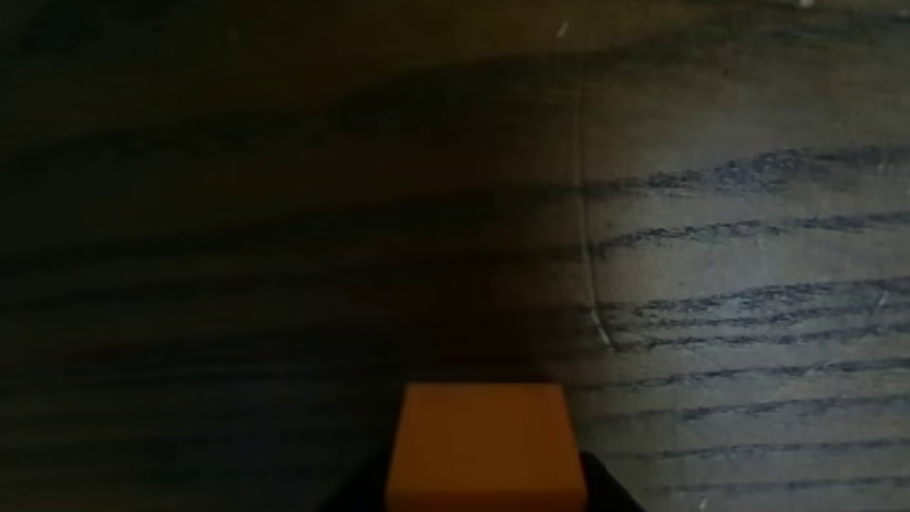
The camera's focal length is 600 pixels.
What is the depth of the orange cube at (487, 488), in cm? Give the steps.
Actual size ≈ 2.4 cm
Opposite edges: (387, 488), (584, 488)
Size in pixels = 584 − 387 = 197 px
Depth = focal length × actual size / size in pixels = 600 × 2.4 / 197 = 7.3 cm
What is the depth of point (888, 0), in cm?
8.1
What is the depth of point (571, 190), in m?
0.089
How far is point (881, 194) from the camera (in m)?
0.089
